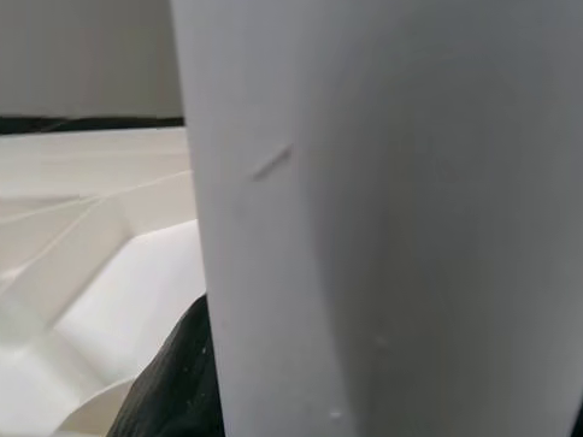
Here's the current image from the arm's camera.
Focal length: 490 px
the surface at column 224, row 393 camera range - 6.4 cm
the surface at column 413, row 53 camera range - 4.7 cm
the surface at column 486, row 248 camera range - 5.2 cm
the surface at column 330, row 72 camera range - 5.0 cm
